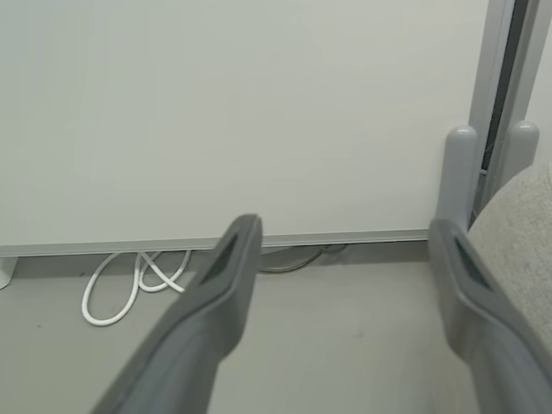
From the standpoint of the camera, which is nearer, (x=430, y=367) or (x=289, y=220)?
(x=430, y=367)

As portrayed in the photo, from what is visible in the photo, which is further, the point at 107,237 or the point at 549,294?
the point at 107,237

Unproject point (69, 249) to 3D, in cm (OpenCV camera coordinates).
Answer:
(-28.6, 5.9, 65.0)

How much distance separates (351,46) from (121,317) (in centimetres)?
47.1

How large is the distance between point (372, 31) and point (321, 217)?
255 mm

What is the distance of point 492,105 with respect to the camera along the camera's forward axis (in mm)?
489

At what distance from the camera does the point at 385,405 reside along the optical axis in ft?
1.542

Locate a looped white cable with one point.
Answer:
(136, 287)

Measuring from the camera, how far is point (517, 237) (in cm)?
22.7

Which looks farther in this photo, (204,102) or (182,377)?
(204,102)

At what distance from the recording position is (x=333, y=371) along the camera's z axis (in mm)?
516

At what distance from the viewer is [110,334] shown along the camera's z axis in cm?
60.6

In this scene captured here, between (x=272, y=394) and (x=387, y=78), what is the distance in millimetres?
390

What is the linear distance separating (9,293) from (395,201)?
58.3 centimetres

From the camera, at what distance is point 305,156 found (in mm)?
543

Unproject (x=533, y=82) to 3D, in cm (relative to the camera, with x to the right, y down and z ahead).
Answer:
(30.8, -15.2, 46.9)

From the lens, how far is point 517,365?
6.3cm

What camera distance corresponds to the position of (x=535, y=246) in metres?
0.208
